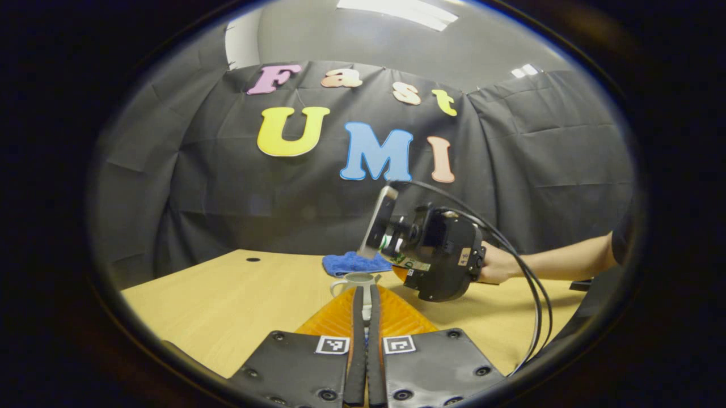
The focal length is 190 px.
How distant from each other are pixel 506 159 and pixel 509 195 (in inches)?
9.93

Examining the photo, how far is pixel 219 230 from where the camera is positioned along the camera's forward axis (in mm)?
679

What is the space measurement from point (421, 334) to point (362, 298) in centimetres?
5.8

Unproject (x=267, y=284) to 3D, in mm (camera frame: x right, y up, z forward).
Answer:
(-273, -236, 401)

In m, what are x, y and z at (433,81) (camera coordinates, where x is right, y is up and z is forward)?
(0.493, 1.082, 0.978)

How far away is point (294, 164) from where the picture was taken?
77.2cm

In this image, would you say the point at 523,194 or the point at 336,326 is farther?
the point at 523,194

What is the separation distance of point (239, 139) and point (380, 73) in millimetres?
975

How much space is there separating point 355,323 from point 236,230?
887 mm

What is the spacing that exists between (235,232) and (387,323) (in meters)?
0.905

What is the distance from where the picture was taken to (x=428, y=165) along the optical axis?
3.070 ft

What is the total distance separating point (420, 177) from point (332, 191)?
1.514ft

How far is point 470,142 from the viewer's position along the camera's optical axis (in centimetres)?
97.7

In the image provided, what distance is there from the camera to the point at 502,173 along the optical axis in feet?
2.777

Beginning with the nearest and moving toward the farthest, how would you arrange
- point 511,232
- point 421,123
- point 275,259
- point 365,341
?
point 365,341 < point 275,259 < point 511,232 < point 421,123

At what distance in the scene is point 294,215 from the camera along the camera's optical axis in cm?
77.9

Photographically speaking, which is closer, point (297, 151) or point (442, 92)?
point (297, 151)

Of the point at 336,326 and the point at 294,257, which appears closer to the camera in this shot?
the point at 336,326

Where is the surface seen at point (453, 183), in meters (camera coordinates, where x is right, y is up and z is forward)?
(0.495, 0.161, 0.972)

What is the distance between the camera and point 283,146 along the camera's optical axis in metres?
0.757

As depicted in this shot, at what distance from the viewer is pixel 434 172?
3.095 ft

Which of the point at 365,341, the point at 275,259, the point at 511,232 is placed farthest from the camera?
the point at 511,232

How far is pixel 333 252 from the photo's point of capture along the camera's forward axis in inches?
32.40
